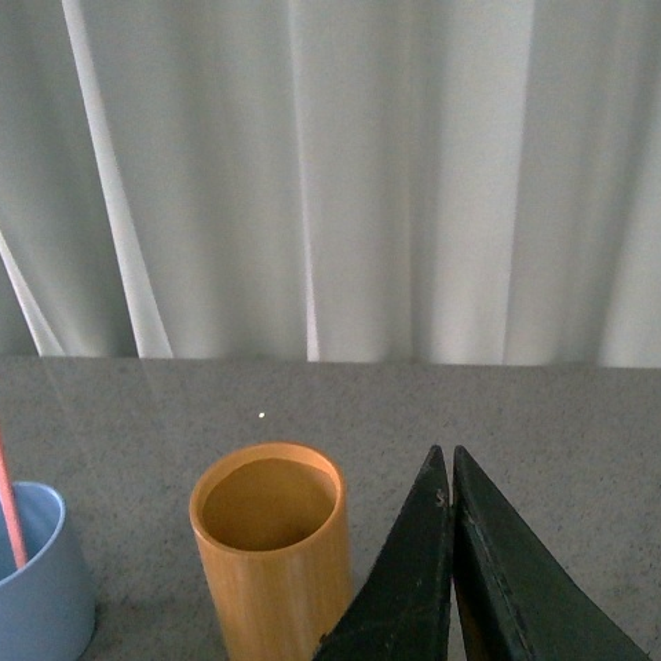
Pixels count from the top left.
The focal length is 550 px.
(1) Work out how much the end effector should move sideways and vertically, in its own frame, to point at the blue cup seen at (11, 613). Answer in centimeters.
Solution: 20.6 left; 19.9 down
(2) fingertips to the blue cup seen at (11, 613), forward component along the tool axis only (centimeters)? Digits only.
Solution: 9.8
